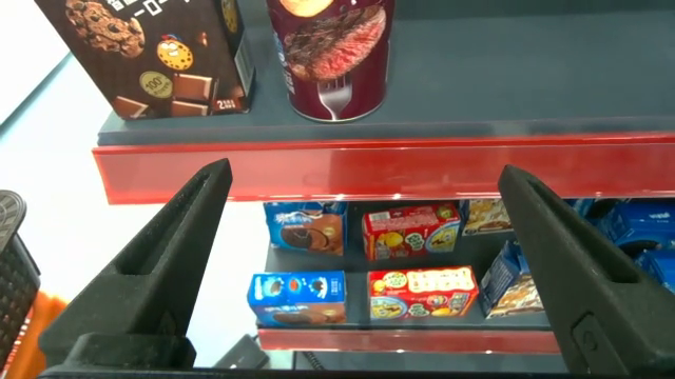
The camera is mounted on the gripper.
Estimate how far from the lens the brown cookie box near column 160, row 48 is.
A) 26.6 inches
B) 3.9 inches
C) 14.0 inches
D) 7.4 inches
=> D
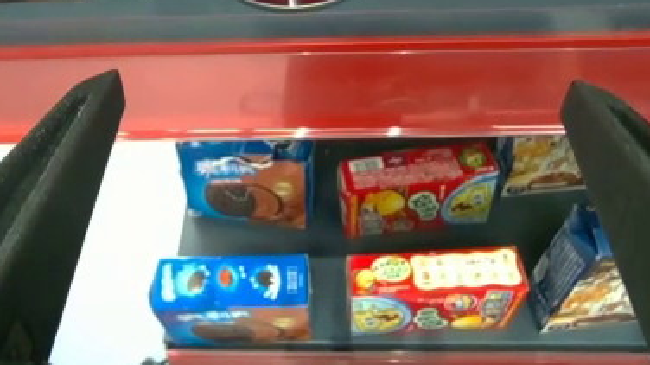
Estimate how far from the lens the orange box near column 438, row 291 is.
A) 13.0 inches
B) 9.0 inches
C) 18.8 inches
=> C
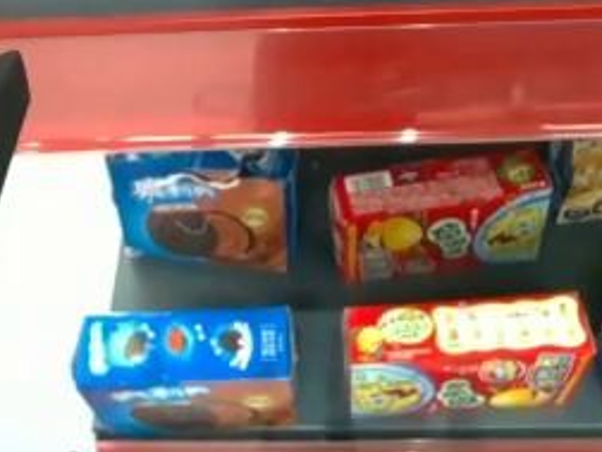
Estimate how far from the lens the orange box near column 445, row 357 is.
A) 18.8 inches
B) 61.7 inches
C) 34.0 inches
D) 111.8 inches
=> A
